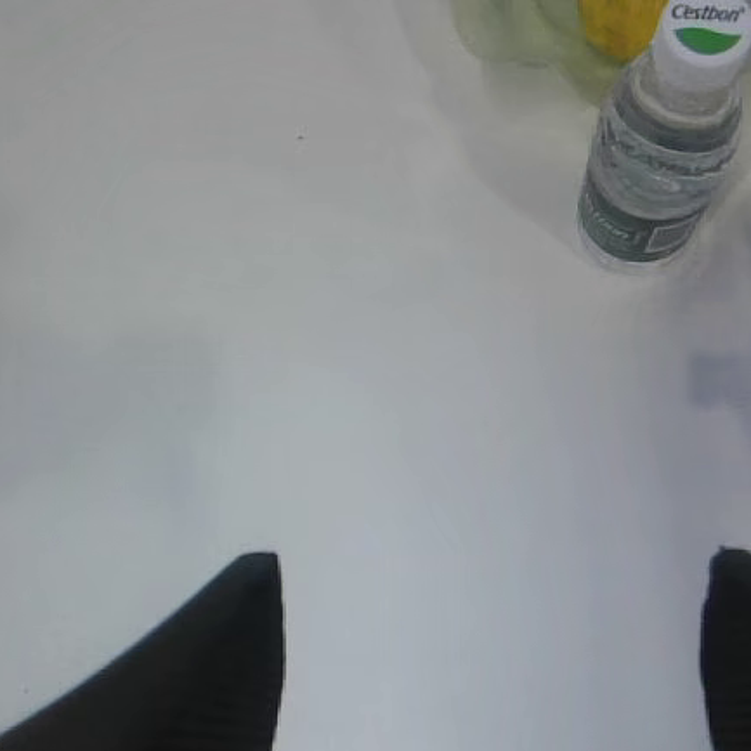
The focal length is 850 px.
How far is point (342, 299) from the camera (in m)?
0.461
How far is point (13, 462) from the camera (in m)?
0.449
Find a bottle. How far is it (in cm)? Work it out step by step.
Position in the image: (670, 117)
Edge pixels: (600, 115), (735, 146)
Apparent size = sqrt((735 - 600)^2 + (146 - 115)^2) = 139 px
Real size: about 5.5 cm
Distance = focal length * real size / apparent size = 850 * 5.5 / 139 = 33.6 cm
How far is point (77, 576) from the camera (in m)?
0.435
